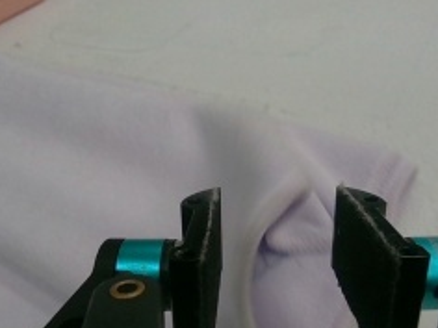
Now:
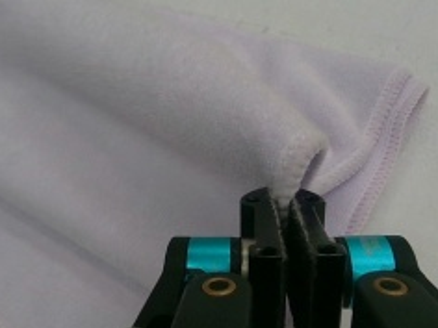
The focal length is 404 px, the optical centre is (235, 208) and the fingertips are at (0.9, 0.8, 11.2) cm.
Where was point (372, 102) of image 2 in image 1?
[364, 183]
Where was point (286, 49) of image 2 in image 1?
[285, 128]
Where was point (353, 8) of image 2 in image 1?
[346, 88]
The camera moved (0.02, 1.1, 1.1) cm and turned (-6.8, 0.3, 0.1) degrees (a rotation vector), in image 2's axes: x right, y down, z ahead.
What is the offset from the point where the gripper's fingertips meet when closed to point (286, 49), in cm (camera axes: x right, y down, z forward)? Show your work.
Match in image 1: (285, 128)
Lens distortion: small
Corrected for the turn = (285, 128) rotated by (6.8, -0.3, -0.1) degrees = (284, 77)
Disparity in y = 77 - 49 = 28 px
Pixels from centre = 77 - 208 = -131 px
Depth = (focal length · move down - pixels from centre · move ahead) / disparity = (404 · 1.1 - (-131) · 1.1) / 28 = (444.4 - (-144.1)) / 28 = 588.5 / 28 = 21.0 cm
Right of the camera = (x - centre x) · depth / focal length = (286 - 235) · 21.0 / 404 = 2.7 cm
Down from the camera = (y - centre y) · depth / focal length = (49 - 208) · 21.0 / 404 = -8.3 cm
Offset = (right, down, depth) - fingertips = (2.7, -8.3, 21.0) - (0.9, 0.8, 11.2) = (1.8, -9.1, 9.8) cm
If I closed now, would that point be between the fingertips? no
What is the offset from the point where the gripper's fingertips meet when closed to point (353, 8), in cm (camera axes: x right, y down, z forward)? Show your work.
Match in image 1: (346, 88)
Lens distortion: small
Corrected for the turn = (346, 88) rotated by (6.8, -0.3, -0.1) degrees = (348, 34)
Disparity in y = 34 - 8 = 26 px
Pixels from centre = 34 - 208 = -174 px
Depth = (focal length · move down - pixels from centre · move ahead) / disparity = (404 · 1.1 - (-174) · 1.1) / 26 = (444.4 - (-191.4)) / 26 = 635.8 / 26 = 24.5 cm
Right of the camera = (x - centre x) · depth / focal length = (353 - 235) · 24.5 / 404 = 7.2 cm
Down from the camera = (y - centre y) · depth / focal length = (8 - 208) · 24.5 / 404 = -12.1 cm
Offset = (right, down, depth) - fingertips = (7.2, -12.1, 24.5) - (0.9, 0.8, 11.2) = (6.3, -12.9, 13.3) cm
If I closed now, would that point be between the fingertips? no
